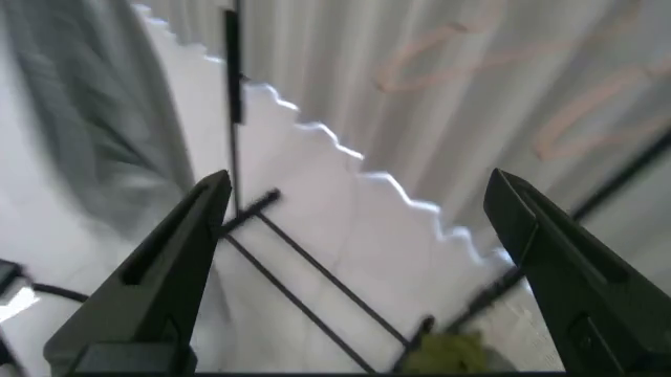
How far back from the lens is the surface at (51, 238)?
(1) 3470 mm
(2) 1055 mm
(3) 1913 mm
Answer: 2
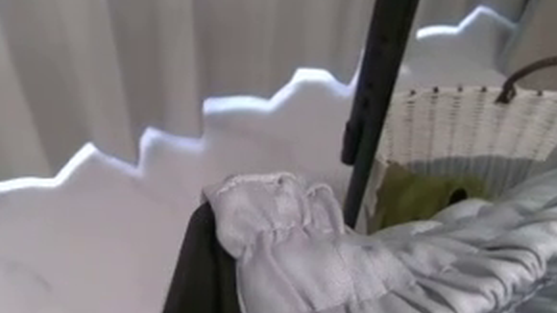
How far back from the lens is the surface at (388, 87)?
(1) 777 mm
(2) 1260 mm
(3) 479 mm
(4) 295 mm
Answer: 1
